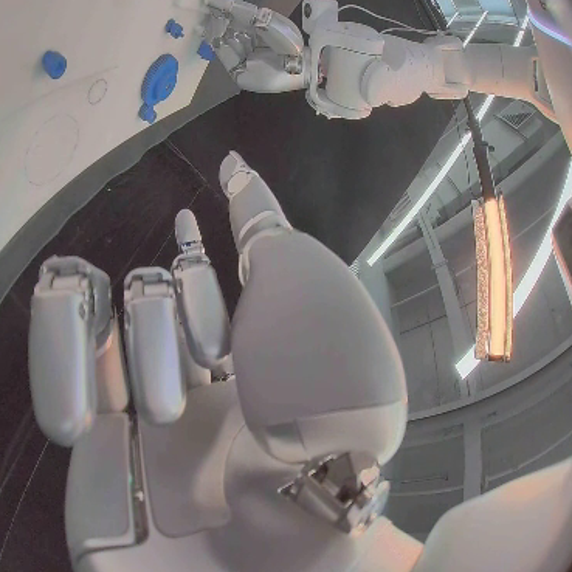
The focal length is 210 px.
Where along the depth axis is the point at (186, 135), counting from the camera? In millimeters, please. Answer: 713 mm
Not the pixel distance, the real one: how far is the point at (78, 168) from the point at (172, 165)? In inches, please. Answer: 26.2 in
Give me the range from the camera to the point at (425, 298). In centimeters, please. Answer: 244.2 cm
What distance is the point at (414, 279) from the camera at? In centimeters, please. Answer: 251.0 cm
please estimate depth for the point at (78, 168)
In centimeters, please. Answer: 13.7 cm
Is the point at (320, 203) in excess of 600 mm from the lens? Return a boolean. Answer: true
